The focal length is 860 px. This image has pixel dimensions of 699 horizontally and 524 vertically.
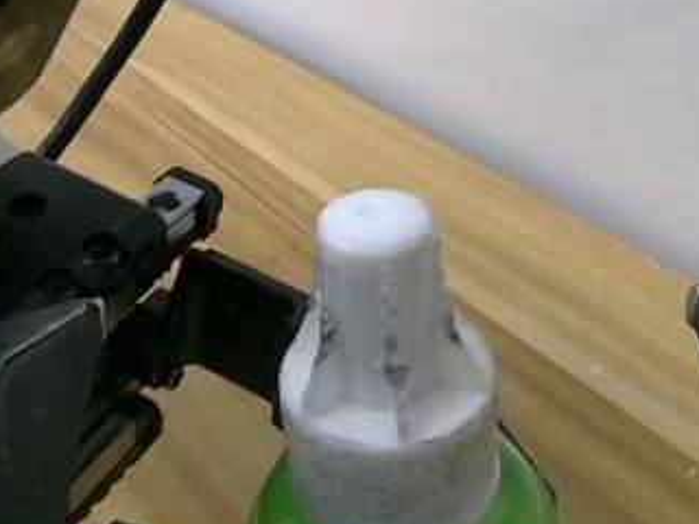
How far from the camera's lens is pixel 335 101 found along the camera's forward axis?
46.4 cm

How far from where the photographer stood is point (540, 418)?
30.1 centimetres

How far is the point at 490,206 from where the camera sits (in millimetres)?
383

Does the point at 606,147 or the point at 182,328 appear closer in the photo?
the point at 182,328

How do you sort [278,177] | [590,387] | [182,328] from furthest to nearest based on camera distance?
[278,177] → [590,387] → [182,328]

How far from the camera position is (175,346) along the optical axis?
17.0cm

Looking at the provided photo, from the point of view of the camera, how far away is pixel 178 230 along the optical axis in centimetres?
16.2

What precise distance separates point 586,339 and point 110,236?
0.718 ft

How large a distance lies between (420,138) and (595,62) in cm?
9.6

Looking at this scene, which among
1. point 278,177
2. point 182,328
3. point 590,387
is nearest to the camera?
point 182,328

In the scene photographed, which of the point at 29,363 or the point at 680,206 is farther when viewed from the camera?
the point at 680,206

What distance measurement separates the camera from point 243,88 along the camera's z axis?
0.489 m

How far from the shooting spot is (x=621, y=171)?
1.283 ft

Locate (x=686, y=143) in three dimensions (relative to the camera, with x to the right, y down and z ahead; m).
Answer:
(0.139, -0.049, 0.351)

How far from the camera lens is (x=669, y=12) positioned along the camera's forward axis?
31.9 cm

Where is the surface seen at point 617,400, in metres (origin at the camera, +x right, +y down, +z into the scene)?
(0.093, 0.048, 0.299)

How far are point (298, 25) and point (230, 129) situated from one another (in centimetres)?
11.5

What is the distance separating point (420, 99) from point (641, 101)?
0.155 metres

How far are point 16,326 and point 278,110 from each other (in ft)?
1.281

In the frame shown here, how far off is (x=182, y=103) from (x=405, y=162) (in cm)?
15.0

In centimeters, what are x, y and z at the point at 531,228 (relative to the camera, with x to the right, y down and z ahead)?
(7.8, -1.4, 36.7)

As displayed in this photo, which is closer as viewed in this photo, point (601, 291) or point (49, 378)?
point (49, 378)

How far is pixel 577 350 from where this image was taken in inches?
12.49
